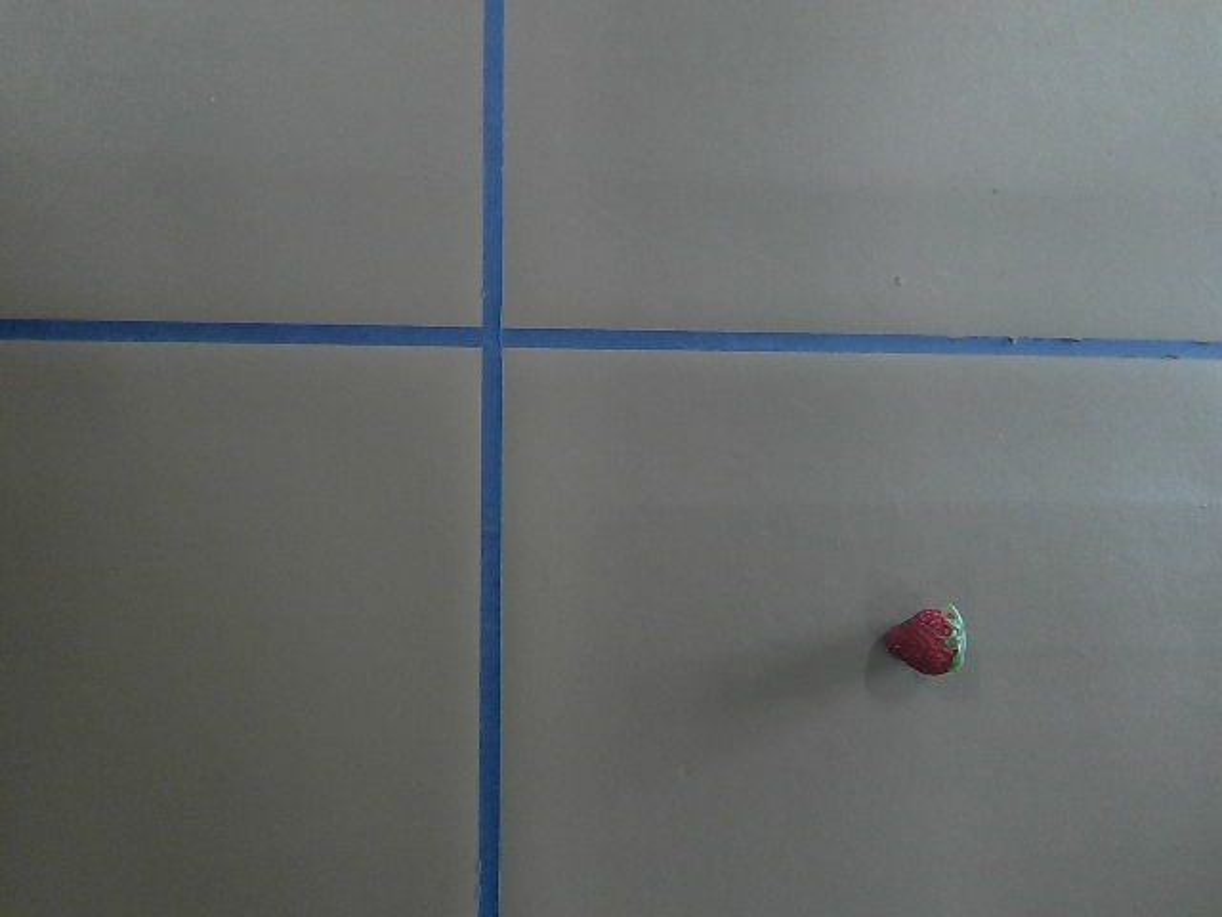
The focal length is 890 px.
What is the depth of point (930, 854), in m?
0.440
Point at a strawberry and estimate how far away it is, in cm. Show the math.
Pixel: (930, 640)
Endpoints: (893, 652), (965, 634)
Size in the image = sqrt((965 - 893)^2 + (652 - 634)^2) = 74 px
Physical size: about 3.4 cm
Depth = focal length * physical size / size in the image = 890 * 3.4 / 74 = 40.9 cm
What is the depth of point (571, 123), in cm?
44.5
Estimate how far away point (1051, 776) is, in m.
0.447
